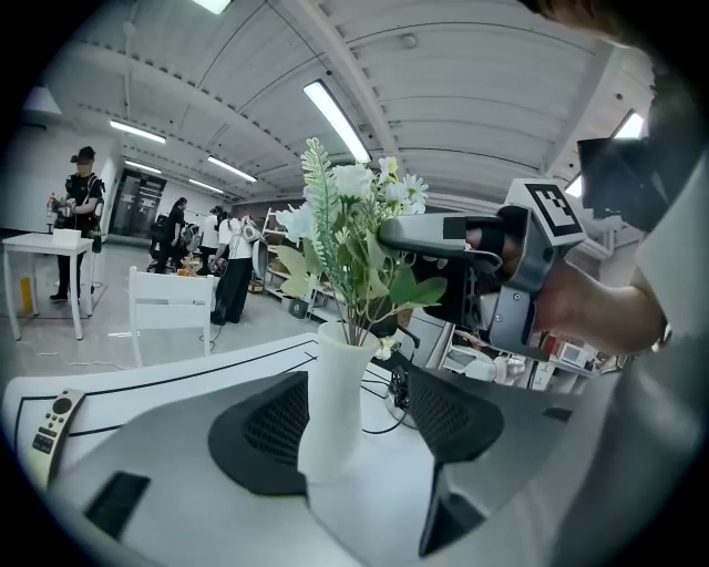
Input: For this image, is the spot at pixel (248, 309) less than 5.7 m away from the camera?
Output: yes
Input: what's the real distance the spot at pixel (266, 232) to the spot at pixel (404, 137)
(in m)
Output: around 3.426 m
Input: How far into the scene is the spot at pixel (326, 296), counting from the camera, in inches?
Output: around 131.9 in
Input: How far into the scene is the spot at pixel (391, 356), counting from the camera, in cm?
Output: around 136.6 cm
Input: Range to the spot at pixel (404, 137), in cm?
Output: around 169.2 cm
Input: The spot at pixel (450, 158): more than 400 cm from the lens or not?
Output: no
